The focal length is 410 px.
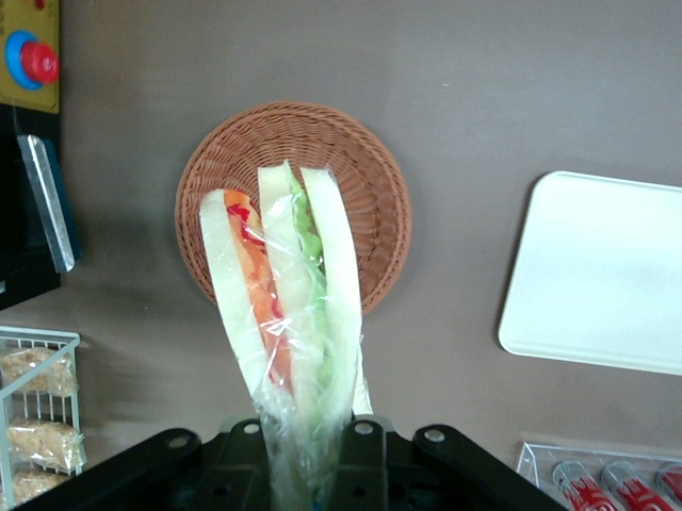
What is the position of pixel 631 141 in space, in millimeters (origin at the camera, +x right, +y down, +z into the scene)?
(373, -156, 533)

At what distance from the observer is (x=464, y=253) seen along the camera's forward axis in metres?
0.575

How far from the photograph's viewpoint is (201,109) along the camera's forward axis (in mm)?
531

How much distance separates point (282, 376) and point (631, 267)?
0.613m

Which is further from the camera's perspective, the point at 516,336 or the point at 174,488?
the point at 516,336

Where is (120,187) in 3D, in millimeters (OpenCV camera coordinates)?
(-302, -99, 558)

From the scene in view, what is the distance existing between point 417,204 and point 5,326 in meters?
0.627

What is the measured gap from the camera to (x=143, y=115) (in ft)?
1.750

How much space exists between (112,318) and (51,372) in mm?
113

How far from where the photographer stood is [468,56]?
511 millimetres

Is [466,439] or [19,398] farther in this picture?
[19,398]

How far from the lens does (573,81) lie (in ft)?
1.693

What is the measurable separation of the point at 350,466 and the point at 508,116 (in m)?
0.536

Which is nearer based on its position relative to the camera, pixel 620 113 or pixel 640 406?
pixel 620 113

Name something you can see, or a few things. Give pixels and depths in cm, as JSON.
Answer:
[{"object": "sandwich", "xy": [283, 319], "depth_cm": 13.8}]

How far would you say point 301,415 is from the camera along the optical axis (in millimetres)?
123

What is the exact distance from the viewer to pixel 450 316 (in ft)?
1.966

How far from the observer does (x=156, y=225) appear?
57.0cm
